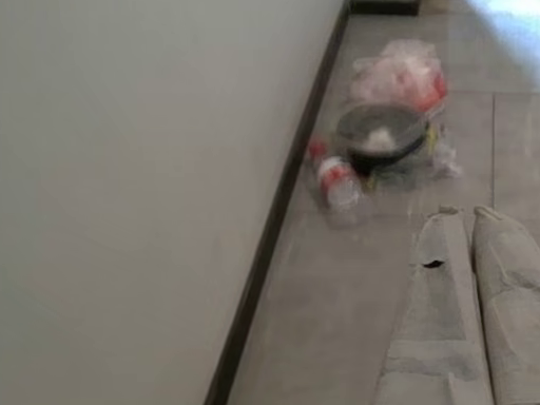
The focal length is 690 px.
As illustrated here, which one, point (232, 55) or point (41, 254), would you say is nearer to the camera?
point (41, 254)

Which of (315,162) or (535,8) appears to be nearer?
(315,162)

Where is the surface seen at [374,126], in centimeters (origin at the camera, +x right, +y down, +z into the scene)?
(19.7, -14.2, 128.0)

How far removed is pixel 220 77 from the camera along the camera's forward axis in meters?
0.958

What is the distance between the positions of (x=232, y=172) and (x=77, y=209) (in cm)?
39.4

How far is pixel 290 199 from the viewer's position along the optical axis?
1276mm

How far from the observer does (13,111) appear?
0.548 metres

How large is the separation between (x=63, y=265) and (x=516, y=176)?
0.881 m

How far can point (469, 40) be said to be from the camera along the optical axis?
164.2cm

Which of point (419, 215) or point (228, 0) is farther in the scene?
point (419, 215)

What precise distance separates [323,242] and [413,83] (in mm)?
402

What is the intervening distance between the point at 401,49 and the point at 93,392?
3.366 ft

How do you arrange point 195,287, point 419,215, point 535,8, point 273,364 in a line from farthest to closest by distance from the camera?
point 535,8, point 419,215, point 273,364, point 195,287

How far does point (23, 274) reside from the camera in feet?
1.832

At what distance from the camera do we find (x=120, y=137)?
27.46 inches

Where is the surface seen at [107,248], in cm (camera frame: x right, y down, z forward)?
(-14.6, 4.4, 67.7)

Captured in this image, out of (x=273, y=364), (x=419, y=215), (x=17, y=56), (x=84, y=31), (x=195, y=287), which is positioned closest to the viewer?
(x=17, y=56)

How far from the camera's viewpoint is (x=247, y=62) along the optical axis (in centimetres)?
105.3

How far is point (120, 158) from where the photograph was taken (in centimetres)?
69.7

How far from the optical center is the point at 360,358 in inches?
38.25

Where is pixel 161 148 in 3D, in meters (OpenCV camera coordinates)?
(-0.111, -0.056, 0.783)

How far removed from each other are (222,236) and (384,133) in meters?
0.438

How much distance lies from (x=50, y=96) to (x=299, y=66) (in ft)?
2.707
